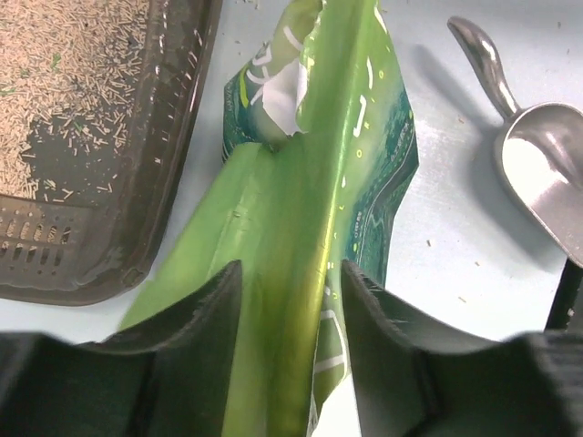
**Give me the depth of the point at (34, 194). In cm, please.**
It's 31.6 centimeters away.

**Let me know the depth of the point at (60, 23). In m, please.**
About 0.314 meters from the camera.

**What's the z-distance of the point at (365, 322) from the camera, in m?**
Its depth is about 0.094 meters.

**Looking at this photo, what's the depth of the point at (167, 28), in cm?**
22.9 centimeters from the camera.

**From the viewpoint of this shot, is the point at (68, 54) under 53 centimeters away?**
Yes.

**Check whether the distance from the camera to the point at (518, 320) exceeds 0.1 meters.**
Yes.

